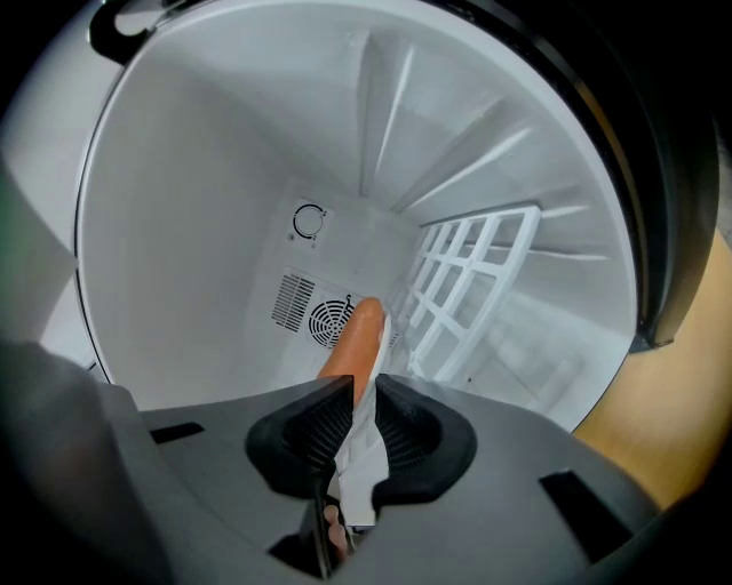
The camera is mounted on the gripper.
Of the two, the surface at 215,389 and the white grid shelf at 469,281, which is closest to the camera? white grid shelf at 469,281
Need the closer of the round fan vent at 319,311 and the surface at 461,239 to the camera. surface at 461,239
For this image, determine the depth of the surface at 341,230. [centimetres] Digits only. 22.2
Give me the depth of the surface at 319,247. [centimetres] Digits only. 22.8
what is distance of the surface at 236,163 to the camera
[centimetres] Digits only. 10.1
